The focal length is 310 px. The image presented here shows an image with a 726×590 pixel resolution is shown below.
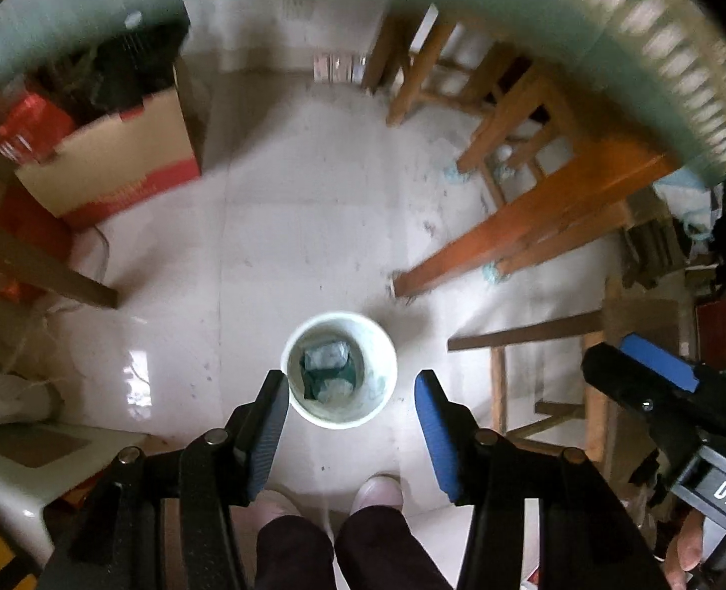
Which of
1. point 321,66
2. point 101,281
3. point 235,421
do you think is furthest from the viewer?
point 321,66

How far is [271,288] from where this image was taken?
24.85 inches

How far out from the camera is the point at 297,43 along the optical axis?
677 mm

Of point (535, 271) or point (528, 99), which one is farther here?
point (535, 271)

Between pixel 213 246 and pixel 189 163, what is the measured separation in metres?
0.199

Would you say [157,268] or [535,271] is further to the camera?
[535,271]

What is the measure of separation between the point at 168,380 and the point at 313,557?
1.468 ft

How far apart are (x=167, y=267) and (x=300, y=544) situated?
0.619 meters

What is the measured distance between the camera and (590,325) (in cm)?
32.0

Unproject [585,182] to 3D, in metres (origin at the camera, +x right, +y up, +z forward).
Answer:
(0.201, 0.101, 0.211)

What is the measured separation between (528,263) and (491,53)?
639 millimetres

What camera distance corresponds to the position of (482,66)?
710 mm

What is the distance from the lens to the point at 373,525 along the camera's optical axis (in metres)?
0.459

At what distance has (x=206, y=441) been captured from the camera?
68 millimetres

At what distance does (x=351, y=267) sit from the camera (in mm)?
688

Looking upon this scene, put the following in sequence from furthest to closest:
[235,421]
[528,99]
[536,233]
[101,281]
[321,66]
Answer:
[321,66]
[101,281]
[528,99]
[536,233]
[235,421]

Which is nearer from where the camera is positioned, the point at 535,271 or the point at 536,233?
the point at 536,233

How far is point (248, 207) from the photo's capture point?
25.76 inches

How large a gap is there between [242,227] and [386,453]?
0.597 m

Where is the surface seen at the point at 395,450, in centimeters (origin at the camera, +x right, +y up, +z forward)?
(7.5, -34.6, 62.7)

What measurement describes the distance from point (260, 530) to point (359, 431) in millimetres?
307

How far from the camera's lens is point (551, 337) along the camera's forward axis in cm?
39.7

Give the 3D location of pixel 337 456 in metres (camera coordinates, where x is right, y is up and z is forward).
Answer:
(-0.053, -0.343, 0.593)
